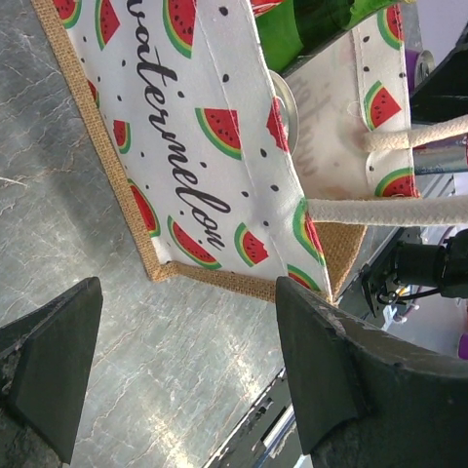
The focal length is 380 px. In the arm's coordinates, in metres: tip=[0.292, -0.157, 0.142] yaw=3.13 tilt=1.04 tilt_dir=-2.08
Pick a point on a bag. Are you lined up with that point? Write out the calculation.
Bag: pixel (178, 88)
Going straight down, the gripper lands at: (61, 260)
Offset right in the image: about 0.020 m
Offset up in the image: about 0.089 m
Image right, in the arm's axes = (cos(yaw), sin(yaw)) = (cos(3.13), sin(3.13)) = (-1.000, 0.012)
Image up, in the arm's axes = (-sin(yaw), cos(yaw)) = (-0.012, -1.000)
Move = offset right * image right + offset up * image up = 0.020 * (-1.000, 0.012) + 0.089 * (-0.012, -1.000) = (-0.021, -0.089) m
New position = tip + move = (0.292, -0.157) + (-0.021, -0.089) = (0.271, -0.246) m
Length of the move = sqrt((-0.021)^2 + (-0.089)^2) = 0.091 m
Lined up (within 0.02 m)? 0.091 >= 0.02, so no
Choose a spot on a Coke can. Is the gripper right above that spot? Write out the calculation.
Coke can: pixel (462, 153)
Going straight down, the gripper lands at: (61, 260)
Offset right in the image: about 0.411 m
Offset up in the image: about 0.101 m
Image right, in the arm's axes = (cos(yaw), sin(yaw)) = (cos(3.13), sin(3.13)) = (-1.000, 0.012)
Image up, in the arm's axes = (-sin(yaw), cos(yaw)) = (-0.012, -1.000)
Move = offset right * image right + offset up * image up = 0.411 * (-1.000, 0.012) + 0.101 * (-0.012, -1.000) = (-0.412, -0.096) m
New position = tip + move = (0.292, -0.157) + (-0.412, -0.096) = (-0.120, -0.253) m
Length of the move = sqrt((-0.412)^2 + (-0.096)^2) = 0.423 m
Lined up (within 0.02 m)? 0.423 >= 0.02, so no
